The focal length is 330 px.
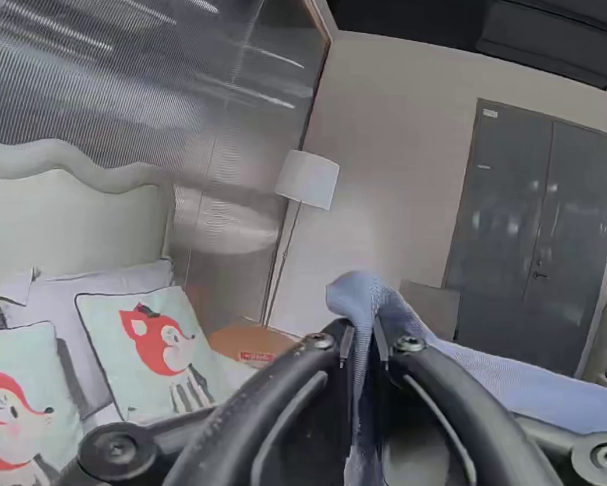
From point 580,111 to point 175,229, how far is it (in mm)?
3141

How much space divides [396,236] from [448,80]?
1396mm

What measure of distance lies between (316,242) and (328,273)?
27.3cm

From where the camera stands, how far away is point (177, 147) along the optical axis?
1352 millimetres

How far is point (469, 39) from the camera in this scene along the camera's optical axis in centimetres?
223.8

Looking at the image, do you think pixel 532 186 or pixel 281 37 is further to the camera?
pixel 532 186

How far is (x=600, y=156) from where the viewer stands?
76.75 inches

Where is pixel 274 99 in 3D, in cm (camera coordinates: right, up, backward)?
(-22.0, 93.4, -205.4)

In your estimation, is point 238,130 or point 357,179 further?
point 357,179

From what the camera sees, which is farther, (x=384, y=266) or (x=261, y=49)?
(x=384, y=266)

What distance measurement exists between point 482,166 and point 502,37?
1092mm

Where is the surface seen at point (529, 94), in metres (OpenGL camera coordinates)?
(1.867, 1.208, -2.114)

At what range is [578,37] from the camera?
1454 millimetres

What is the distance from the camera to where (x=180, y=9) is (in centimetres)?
105.0

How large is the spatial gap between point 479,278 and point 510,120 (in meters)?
1.338

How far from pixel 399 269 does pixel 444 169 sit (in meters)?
0.880

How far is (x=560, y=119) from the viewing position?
2.045 m

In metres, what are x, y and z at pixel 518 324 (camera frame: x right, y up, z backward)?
(1.706, -0.746, -2.302)

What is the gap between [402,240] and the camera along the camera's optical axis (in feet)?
8.330

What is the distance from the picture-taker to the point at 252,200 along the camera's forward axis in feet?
7.152

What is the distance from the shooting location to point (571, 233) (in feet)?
6.899
